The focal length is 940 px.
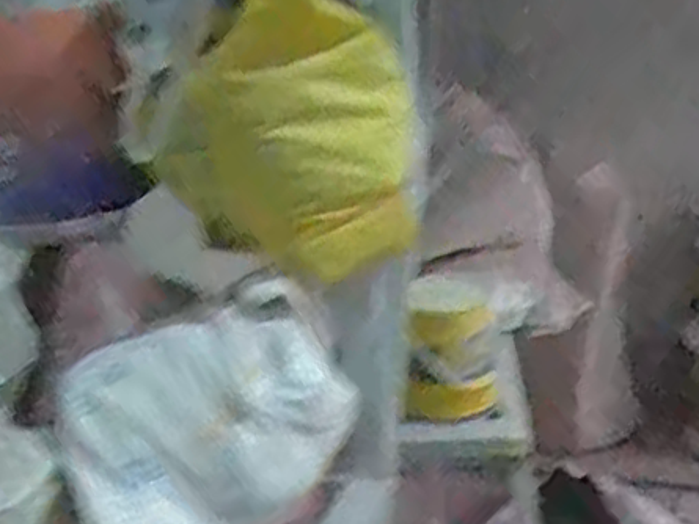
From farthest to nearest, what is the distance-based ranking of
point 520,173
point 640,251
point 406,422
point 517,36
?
point 640,251 > point 517,36 > point 520,173 > point 406,422

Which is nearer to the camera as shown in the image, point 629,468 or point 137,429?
point 137,429

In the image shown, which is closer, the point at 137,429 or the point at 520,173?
the point at 137,429

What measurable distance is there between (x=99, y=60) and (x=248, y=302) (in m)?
0.244

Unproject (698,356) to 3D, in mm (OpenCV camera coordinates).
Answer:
(659, 180, 1779)

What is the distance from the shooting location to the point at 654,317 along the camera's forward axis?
178.9 centimetres

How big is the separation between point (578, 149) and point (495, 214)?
1.717 ft

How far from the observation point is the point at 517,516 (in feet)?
5.196

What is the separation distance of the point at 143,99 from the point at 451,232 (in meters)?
0.576

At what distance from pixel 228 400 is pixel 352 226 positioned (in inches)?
7.32

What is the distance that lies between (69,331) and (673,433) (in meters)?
1.205

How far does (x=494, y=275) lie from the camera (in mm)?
1248

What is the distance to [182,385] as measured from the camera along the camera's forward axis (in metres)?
0.823

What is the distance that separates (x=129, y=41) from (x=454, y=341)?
0.497 m

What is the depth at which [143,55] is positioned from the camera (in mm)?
799

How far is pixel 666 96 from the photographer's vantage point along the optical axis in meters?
1.775

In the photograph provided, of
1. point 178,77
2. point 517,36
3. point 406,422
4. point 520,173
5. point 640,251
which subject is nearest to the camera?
point 178,77

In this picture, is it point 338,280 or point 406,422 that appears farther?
point 406,422

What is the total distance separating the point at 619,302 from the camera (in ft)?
5.899

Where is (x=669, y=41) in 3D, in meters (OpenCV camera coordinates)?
(0.595, -0.410, 1.747)

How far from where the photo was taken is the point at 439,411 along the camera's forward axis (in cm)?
105.4

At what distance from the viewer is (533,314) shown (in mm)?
1326

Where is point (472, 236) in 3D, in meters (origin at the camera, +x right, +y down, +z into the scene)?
(0.167, -0.035, 1.281)
